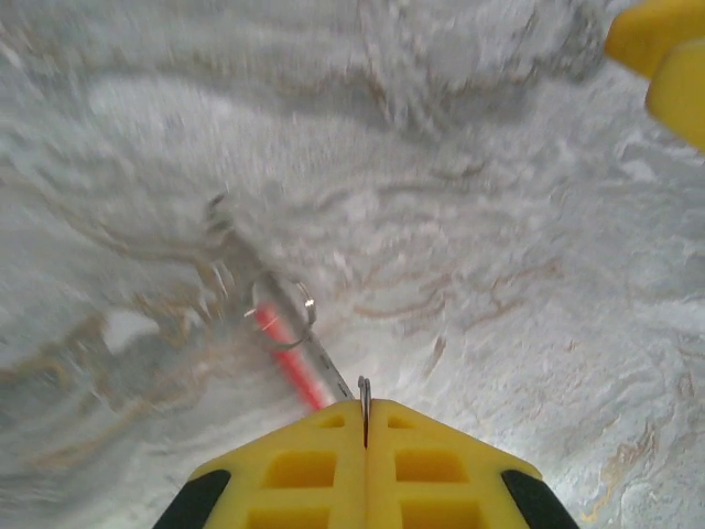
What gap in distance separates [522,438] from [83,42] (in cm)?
31.2

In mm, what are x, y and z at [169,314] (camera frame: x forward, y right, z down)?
(195, -85, 22)

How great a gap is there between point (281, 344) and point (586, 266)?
0.204 m

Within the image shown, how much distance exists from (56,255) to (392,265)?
0.160m

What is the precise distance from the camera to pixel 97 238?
0.643 feet

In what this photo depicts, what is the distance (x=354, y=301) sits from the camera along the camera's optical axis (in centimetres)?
22.4

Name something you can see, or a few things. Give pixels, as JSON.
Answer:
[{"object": "keyring", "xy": [365, 391]}]

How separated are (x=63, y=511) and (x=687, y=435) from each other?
326 mm

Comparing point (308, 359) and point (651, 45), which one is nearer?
point (651, 45)

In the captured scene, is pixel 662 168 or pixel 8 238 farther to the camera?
pixel 662 168

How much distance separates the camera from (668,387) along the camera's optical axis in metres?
0.267

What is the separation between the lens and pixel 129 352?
185 millimetres

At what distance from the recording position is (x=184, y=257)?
205 mm

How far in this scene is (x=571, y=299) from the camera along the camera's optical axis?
26.7cm

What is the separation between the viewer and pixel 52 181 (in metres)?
0.198

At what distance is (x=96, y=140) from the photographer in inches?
8.30

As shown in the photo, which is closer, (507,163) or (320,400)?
(320,400)

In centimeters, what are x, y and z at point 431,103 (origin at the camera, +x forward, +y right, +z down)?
(28.7, 4.9, -10.8)
